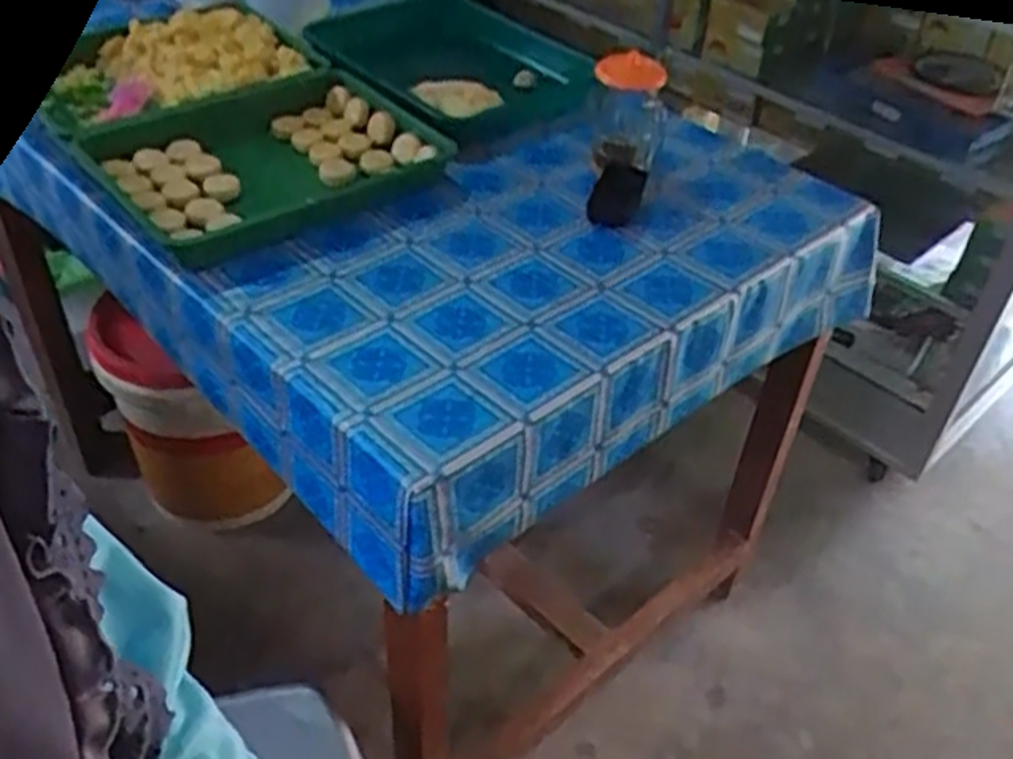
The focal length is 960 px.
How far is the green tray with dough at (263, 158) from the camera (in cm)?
116.2
